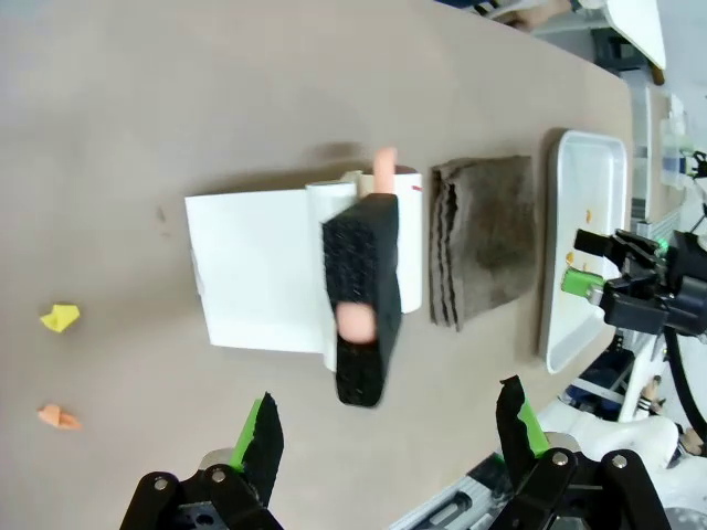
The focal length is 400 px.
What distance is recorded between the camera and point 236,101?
9.31 inches

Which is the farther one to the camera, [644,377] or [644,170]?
[644,377]

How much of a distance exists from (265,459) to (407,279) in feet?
0.621

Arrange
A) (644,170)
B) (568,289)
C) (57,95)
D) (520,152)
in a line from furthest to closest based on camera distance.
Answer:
(644,170) → (520,152) → (568,289) → (57,95)

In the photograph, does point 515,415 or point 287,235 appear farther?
point 287,235

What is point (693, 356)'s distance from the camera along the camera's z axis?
8.107 ft

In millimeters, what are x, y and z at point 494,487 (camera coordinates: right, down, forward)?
(296, 449, 779)

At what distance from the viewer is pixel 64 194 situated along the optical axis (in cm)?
18.6

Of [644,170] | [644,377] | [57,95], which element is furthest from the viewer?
[644,377]

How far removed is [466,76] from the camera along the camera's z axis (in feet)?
1.157

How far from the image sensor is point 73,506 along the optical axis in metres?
0.217

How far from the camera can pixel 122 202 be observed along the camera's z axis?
209mm

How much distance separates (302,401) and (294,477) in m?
0.084

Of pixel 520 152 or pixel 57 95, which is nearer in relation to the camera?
pixel 57 95

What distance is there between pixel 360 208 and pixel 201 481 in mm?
118

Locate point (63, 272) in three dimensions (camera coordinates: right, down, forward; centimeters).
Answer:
(-18.1, -0.8, 19.5)

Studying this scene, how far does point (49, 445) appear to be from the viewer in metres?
0.202

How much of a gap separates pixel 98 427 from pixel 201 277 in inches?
5.25

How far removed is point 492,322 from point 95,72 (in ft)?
1.537

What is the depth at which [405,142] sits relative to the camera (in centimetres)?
32.7

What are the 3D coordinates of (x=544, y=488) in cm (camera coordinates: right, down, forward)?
(4.4, 4.9, 8.2)

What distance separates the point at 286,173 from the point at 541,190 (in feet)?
1.171

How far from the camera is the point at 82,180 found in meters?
0.191
